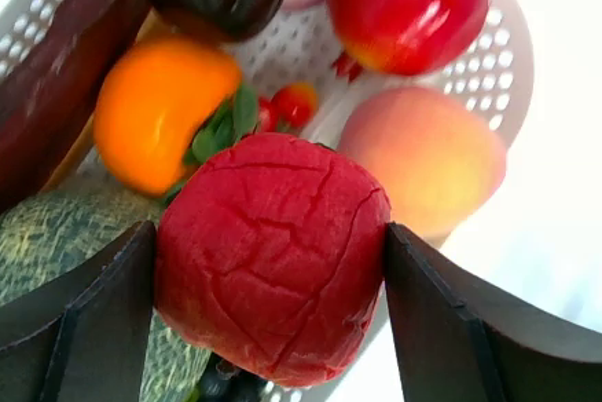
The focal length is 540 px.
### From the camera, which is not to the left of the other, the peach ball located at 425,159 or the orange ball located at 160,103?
the peach ball

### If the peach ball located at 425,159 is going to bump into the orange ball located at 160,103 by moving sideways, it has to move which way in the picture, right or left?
left

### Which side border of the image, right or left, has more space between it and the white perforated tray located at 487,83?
left

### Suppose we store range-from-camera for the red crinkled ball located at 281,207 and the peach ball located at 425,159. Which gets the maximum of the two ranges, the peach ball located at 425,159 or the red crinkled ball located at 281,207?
the peach ball

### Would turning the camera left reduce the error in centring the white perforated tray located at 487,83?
no

